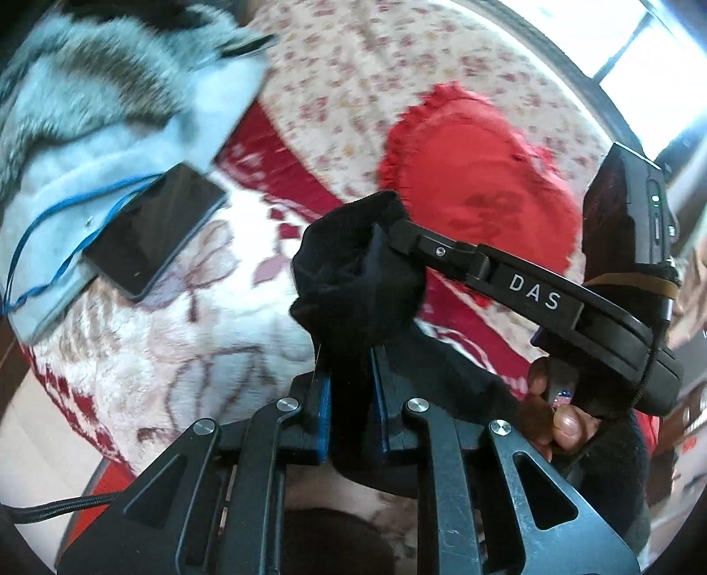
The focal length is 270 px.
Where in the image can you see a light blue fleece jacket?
[88, 146]

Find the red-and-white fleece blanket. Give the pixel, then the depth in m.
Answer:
(177,336), 0.170 m

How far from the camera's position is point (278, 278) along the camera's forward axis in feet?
0.802

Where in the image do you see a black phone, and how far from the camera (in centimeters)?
(154,234), 19.4 centimeters

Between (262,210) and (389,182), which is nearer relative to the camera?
(262,210)

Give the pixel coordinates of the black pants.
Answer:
[354, 283]

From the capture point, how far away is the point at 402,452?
0.065 meters

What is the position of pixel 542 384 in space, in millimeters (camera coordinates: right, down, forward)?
(90, 44, 99)

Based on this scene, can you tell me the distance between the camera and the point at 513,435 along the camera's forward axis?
60 millimetres

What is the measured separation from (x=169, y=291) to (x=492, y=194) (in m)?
0.444

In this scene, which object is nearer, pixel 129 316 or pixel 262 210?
pixel 129 316

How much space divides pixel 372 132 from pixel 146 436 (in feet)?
1.837

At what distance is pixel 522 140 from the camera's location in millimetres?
341

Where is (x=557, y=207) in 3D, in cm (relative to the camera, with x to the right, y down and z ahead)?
(35.6, -14.1, 35.2)

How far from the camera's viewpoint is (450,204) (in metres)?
0.396

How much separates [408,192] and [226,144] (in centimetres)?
29.0

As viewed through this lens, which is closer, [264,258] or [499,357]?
[264,258]

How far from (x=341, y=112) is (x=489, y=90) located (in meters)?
0.329

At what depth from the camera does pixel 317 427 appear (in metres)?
0.073

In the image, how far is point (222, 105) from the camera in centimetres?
25.8

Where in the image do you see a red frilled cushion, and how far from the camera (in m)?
[477, 176], 0.365 m

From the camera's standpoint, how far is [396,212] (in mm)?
145
